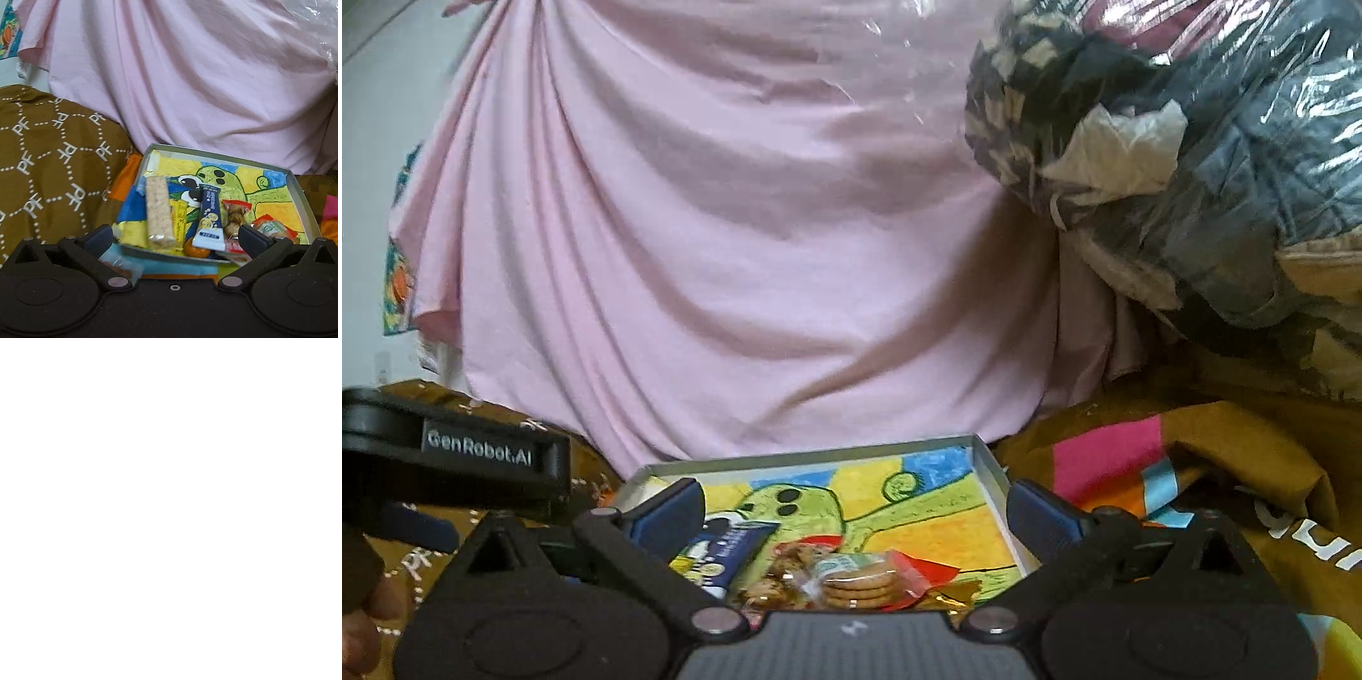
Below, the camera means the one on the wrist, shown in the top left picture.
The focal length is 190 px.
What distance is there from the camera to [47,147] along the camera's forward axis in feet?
0.88

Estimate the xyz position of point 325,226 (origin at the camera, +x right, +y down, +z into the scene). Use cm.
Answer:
(32.5, 11.5, 29.3)

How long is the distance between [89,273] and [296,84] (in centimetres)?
54.6

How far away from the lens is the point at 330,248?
0.212ft

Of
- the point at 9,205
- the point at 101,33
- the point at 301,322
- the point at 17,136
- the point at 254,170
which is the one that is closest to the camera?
the point at 301,322

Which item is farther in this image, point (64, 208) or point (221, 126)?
point (221, 126)

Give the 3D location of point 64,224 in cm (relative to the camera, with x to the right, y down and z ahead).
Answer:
(-15.0, 7.7, 24.2)

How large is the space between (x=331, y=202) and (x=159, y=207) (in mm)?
352

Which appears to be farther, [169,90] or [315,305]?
[169,90]

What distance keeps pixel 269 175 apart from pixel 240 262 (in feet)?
0.91

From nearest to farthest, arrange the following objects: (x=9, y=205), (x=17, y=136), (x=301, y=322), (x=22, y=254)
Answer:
(x=301, y=322)
(x=22, y=254)
(x=9, y=205)
(x=17, y=136)

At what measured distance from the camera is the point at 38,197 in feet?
0.77

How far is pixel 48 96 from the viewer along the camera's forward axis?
32.1 cm

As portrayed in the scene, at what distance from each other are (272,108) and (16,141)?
0.53m

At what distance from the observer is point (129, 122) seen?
40.1 centimetres

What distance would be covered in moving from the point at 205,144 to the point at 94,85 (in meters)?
0.29

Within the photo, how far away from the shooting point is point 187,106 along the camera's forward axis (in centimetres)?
41.4

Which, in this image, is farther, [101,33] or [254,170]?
[254,170]

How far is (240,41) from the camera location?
0.36 m

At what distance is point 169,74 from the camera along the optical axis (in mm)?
395

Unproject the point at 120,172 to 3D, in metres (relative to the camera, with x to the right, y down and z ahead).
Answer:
(-0.094, 0.006, 0.367)

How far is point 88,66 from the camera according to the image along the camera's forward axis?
37.3 centimetres
